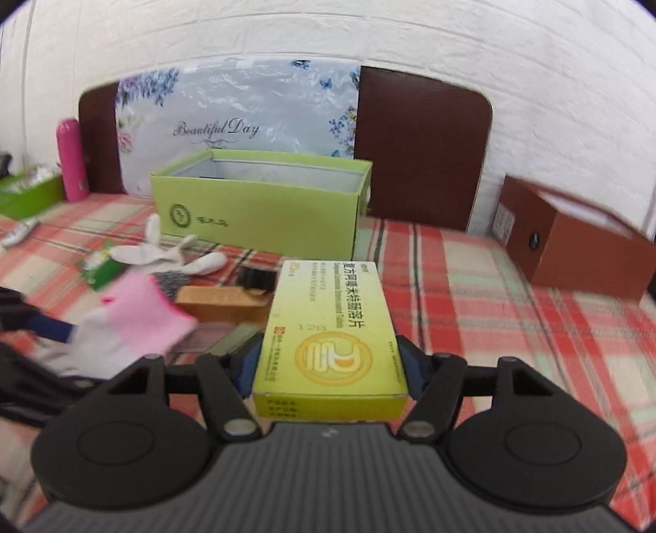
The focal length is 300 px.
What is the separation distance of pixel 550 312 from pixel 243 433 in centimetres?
38.5

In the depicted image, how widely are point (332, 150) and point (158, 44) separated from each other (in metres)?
0.421

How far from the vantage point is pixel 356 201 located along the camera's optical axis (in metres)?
0.311

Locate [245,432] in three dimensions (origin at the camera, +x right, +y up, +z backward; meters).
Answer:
(-0.017, -0.035, -0.055)

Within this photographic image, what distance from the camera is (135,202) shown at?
1.635 ft

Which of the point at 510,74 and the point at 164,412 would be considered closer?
the point at 164,412

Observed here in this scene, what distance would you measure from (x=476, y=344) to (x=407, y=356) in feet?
0.629

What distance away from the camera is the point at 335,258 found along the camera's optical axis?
1.168 feet

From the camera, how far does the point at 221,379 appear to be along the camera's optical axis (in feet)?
0.254

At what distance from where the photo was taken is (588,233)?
11.30 inches

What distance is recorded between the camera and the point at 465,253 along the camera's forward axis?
0.402m

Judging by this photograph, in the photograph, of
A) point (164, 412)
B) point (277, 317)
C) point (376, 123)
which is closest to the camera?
point (164, 412)

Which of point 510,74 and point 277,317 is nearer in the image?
point 277,317

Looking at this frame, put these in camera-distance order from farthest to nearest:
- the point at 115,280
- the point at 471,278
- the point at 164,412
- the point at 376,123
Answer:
the point at 376,123 > the point at 471,278 > the point at 115,280 > the point at 164,412

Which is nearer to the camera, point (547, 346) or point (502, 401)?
point (502, 401)

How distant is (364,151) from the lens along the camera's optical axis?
454 mm

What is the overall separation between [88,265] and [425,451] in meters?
0.387

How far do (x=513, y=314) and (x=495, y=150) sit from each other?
11.57 inches

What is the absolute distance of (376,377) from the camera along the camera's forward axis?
11.3cm

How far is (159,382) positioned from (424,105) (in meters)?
0.473

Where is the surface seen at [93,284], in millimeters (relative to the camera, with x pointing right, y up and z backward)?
(-267, -22, -270)

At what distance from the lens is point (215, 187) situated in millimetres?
337

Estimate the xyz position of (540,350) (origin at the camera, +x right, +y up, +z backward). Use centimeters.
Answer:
(22.1, -8.9, -25.4)
